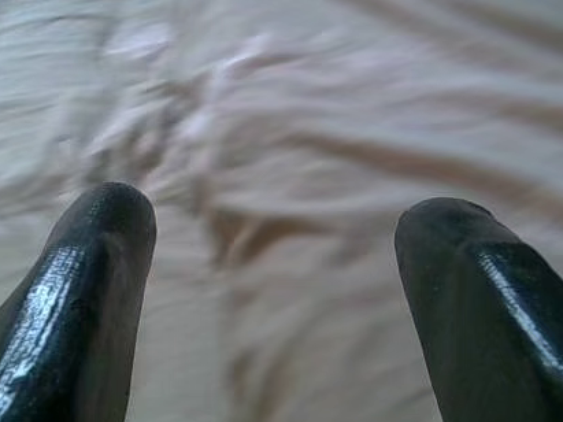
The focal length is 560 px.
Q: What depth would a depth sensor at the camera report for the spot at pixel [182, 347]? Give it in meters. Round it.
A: 0.38 m
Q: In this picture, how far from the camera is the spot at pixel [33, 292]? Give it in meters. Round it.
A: 0.06 m
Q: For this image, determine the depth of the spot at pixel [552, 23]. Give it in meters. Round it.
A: 0.40 m
